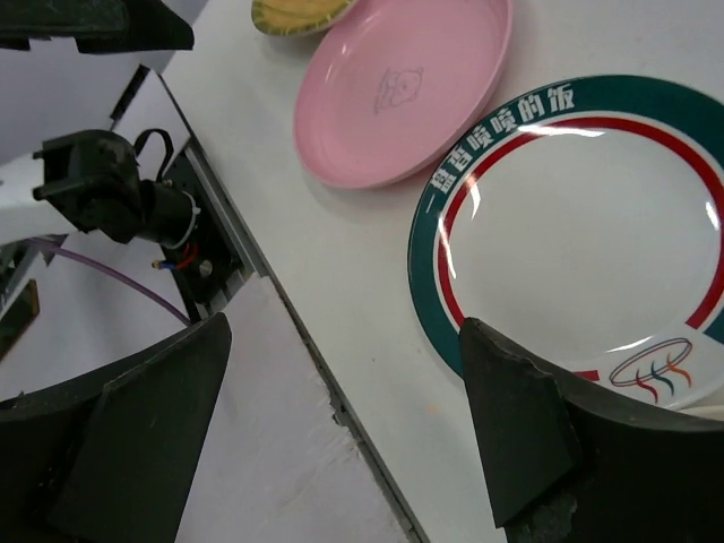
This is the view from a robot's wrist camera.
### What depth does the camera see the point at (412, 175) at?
34.1 cm

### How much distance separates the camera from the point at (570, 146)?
27.3 cm

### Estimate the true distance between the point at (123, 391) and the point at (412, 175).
28.8 cm

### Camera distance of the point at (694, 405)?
20.1 cm

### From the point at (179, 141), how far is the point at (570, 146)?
46.7 cm

